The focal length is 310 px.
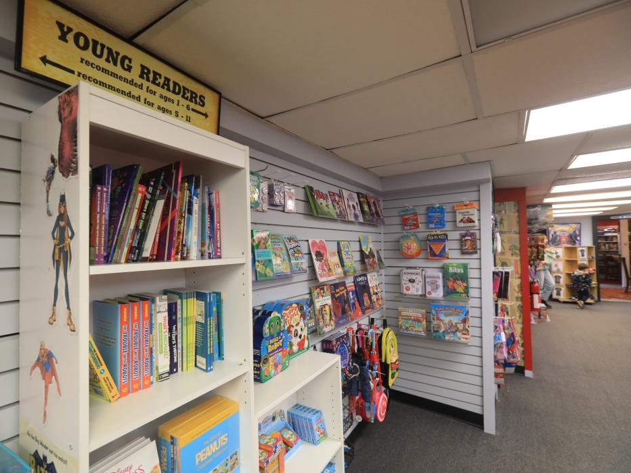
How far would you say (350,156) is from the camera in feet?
8.82

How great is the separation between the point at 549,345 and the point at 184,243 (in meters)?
6.74

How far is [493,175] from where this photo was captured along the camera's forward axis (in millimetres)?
3516

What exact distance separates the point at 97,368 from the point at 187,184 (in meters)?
0.67

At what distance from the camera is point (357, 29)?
43.6 inches

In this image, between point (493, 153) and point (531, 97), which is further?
point (493, 153)

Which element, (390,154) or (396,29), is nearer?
(396,29)

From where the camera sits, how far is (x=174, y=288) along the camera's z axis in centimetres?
143

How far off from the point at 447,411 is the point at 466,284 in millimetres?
1452

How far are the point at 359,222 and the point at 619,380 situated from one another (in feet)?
13.9

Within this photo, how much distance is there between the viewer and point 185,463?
3.53 feet

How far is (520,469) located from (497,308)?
1766mm

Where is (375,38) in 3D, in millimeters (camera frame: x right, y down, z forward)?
(226, -745, 1157)

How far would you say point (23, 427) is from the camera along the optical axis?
37.4 inches

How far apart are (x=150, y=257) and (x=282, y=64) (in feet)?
3.12

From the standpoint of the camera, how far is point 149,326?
109 cm

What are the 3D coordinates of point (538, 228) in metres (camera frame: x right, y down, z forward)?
(4.43, -0.17, 6.14)

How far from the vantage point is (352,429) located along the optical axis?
295cm

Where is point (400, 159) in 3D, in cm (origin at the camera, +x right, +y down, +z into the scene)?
(78, -70, 282)

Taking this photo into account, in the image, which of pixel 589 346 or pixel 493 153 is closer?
pixel 493 153

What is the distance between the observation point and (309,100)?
1.64 metres

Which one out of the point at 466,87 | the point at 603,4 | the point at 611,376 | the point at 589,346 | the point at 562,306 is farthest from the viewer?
the point at 562,306

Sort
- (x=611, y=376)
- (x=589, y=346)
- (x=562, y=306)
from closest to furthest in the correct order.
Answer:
(x=611, y=376)
(x=589, y=346)
(x=562, y=306)
